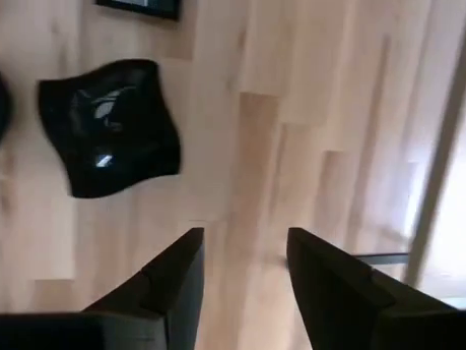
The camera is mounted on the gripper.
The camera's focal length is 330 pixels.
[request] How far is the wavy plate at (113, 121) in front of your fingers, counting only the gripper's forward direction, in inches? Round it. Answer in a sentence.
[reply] The approach depth from the fingertips to the wavy plate at (113, 121) is about 6 inches.
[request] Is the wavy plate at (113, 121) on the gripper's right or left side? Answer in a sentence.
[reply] Horizontally, the wavy plate at (113, 121) is offset from the gripper to the left.
